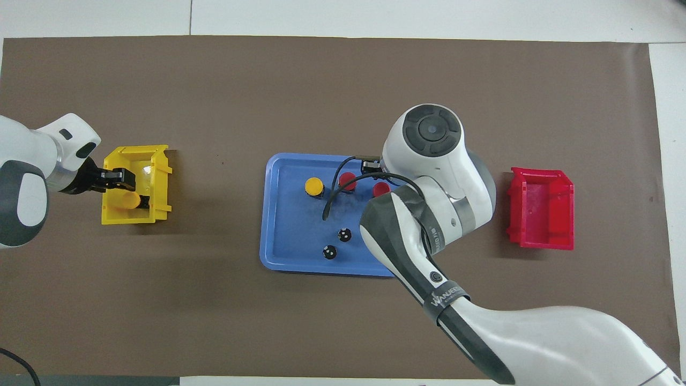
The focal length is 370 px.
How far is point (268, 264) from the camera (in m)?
0.817
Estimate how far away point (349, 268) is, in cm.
80.3
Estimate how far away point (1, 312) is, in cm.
83.1
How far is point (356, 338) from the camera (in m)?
0.817
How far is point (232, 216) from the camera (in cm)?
85.0
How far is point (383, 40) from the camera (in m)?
0.896
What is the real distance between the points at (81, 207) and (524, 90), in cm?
107.4
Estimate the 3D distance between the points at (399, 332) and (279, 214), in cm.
37.7
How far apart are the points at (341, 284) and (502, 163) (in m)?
0.471
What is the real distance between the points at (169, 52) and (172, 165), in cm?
27.9
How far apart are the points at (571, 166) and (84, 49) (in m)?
1.196
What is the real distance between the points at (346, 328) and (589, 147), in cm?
71.1
